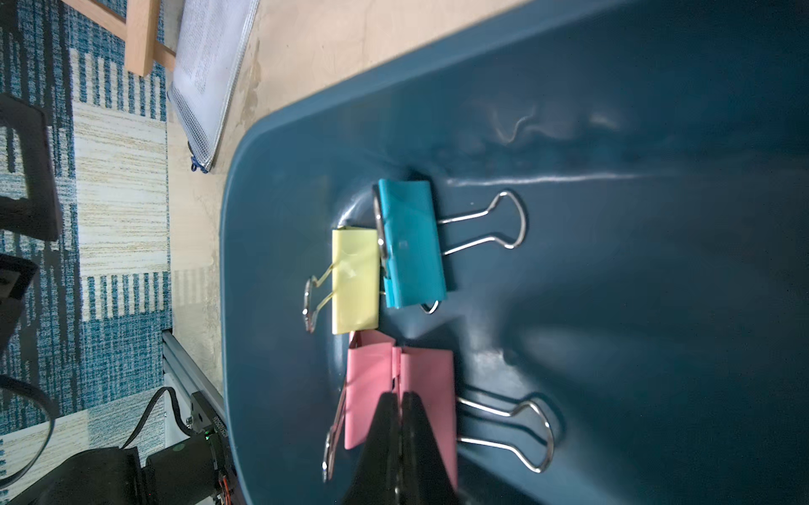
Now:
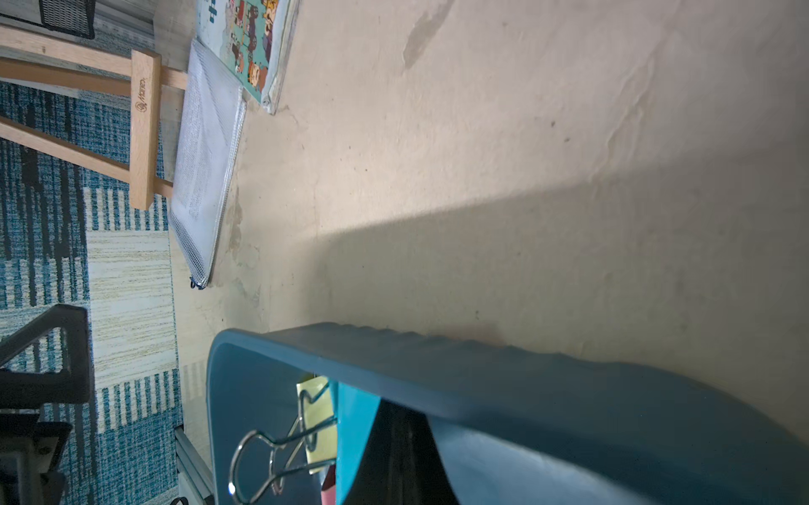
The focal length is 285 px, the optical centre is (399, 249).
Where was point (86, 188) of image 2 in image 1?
[73, 50]
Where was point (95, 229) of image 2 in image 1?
[83, 100]
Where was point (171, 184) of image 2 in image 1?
[174, 53]
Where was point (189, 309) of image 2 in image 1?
[186, 202]
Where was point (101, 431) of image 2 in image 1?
[86, 319]
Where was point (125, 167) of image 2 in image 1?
[121, 18]
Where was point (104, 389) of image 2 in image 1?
[89, 277]
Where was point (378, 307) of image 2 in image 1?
hidden
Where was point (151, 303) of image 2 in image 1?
[144, 198]
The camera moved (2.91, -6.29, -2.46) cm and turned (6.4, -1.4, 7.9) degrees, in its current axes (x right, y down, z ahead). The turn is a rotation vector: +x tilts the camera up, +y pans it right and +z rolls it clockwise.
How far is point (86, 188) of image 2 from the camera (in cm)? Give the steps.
In image 1: (73, 50)
Lens distortion: small, but non-square pixels can throw off triangulation
Depth by eye ≈ 49.0 cm
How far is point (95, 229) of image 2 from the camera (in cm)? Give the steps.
In image 1: (83, 100)
Lens distortion: small, but non-square pixels can throw off triangulation
Depth by eye ≈ 49.5 cm
